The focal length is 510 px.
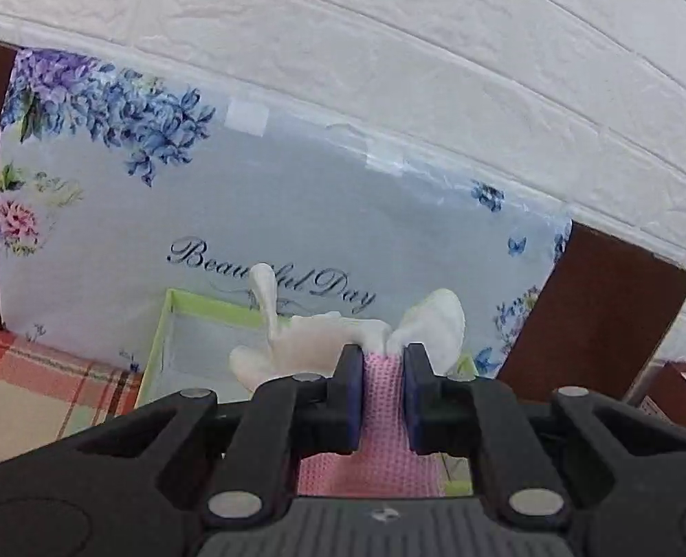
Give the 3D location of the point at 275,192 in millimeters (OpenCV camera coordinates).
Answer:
(-50, -63, 376)

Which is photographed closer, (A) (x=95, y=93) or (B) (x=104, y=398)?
(A) (x=95, y=93)

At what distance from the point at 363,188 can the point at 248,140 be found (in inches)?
3.72

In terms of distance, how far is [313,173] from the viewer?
1.223ft

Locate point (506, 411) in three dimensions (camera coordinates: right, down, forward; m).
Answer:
(0.030, 0.025, 0.089)

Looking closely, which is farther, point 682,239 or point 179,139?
point 682,239

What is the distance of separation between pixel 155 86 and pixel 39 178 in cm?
11.8

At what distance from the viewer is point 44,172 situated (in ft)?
1.107

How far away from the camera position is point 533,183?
425 mm

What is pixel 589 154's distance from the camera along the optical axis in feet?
1.368

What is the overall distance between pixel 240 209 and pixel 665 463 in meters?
0.350

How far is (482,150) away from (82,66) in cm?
32.6

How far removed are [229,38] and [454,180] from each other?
0.677 ft

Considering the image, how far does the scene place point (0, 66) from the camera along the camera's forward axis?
0.301 m

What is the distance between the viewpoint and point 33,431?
0.333 metres

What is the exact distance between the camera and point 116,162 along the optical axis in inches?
13.60

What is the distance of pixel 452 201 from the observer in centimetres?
39.8

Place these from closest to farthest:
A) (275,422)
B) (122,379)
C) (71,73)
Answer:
(275,422)
(71,73)
(122,379)

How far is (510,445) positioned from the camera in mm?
76

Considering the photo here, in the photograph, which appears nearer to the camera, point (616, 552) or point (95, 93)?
point (616, 552)

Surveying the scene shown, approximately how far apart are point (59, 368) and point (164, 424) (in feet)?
1.258

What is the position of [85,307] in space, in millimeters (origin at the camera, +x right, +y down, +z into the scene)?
(-224, 29, 405)

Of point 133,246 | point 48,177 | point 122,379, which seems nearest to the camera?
point 48,177
